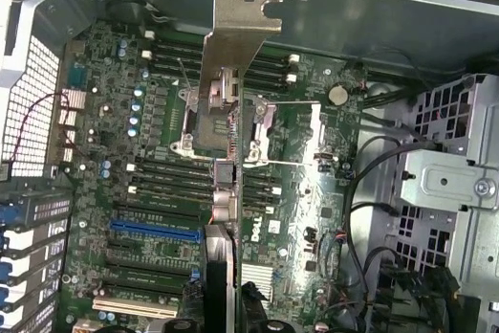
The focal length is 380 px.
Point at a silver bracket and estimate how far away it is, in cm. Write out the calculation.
Pixel: (439, 182)
Endpoints: (448, 210), (457, 156)
Apparent size = sqrt((457 - 448)^2 + (210 - 156)^2) = 55 px
True size ≈ 4.7 cm
Depth = focal length * true size / apparent size = 380 * 4.7 / 55 = 32.5 cm
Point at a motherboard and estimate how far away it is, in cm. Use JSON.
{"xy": [143, 188], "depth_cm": 38.8}
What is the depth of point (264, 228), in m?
0.39
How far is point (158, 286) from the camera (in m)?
0.39
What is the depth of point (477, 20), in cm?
26.6
